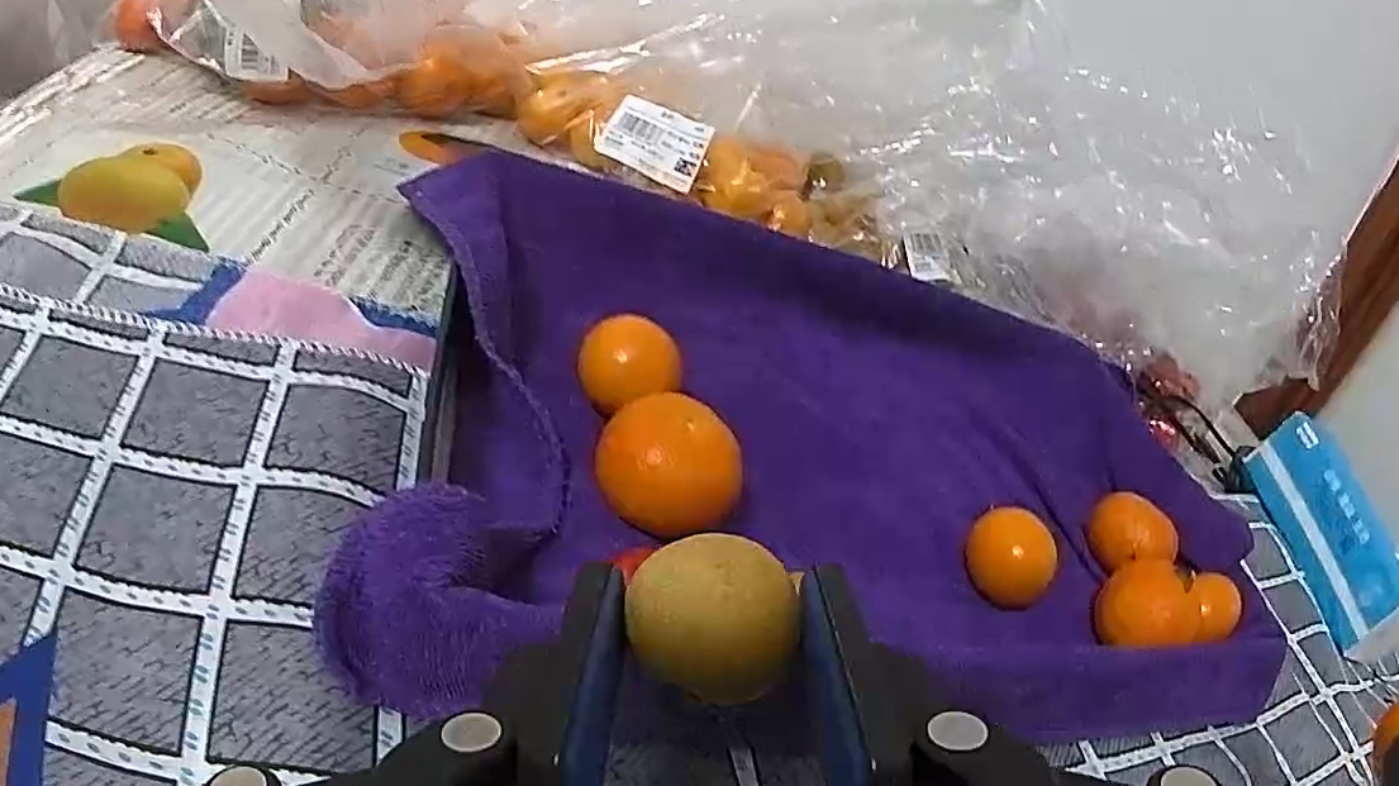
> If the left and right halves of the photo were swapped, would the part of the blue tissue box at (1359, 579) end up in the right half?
No
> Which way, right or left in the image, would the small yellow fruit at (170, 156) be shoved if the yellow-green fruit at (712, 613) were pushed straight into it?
Left
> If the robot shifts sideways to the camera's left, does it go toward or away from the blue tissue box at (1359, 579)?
Away from
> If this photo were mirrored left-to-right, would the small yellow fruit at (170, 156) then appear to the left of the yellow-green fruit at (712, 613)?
No
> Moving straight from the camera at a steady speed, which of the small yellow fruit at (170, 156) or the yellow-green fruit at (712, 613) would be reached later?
The small yellow fruit
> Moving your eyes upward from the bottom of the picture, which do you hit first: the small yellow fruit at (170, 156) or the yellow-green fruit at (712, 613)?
The yellow-green fruit
